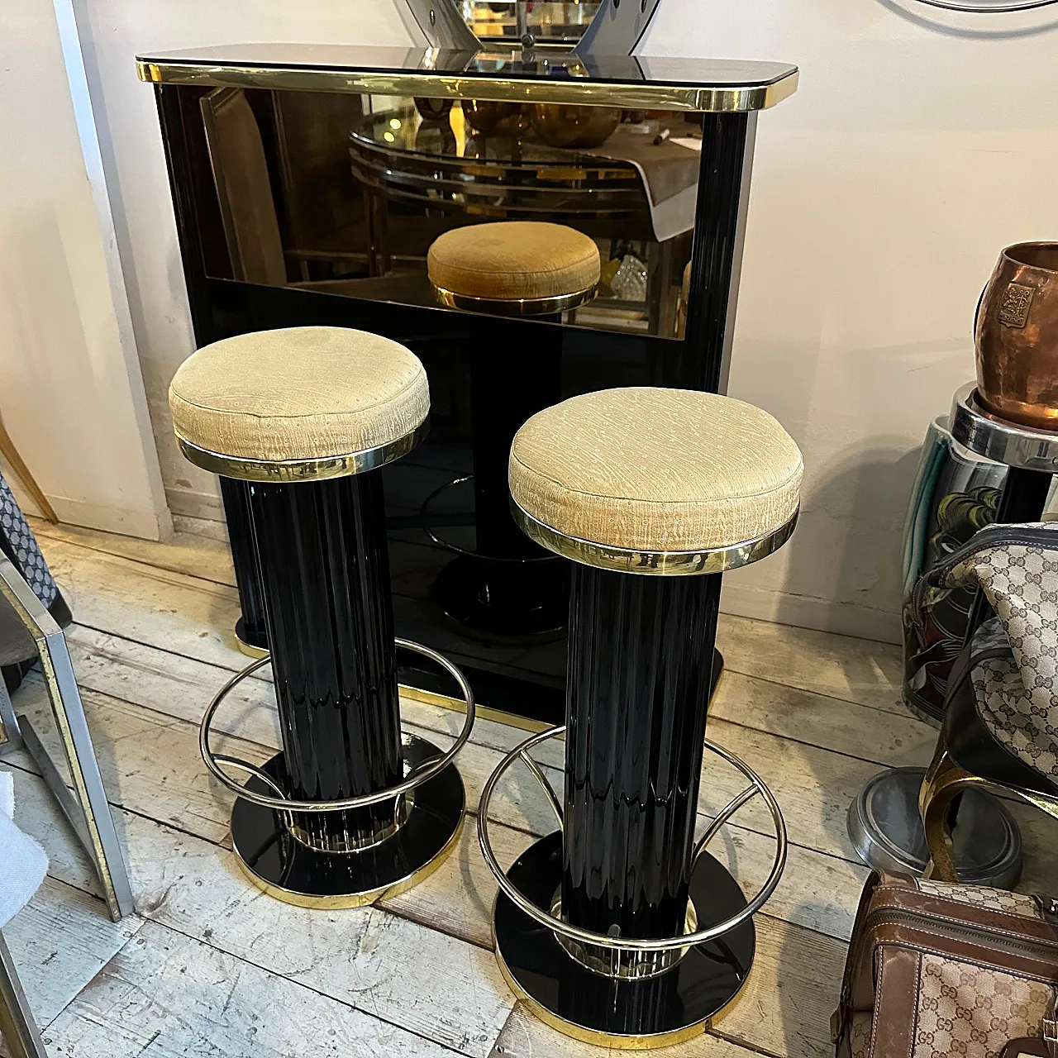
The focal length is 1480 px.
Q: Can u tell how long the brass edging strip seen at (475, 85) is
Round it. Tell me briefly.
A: 4 feet end to end.
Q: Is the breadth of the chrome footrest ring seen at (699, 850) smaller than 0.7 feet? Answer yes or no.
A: no
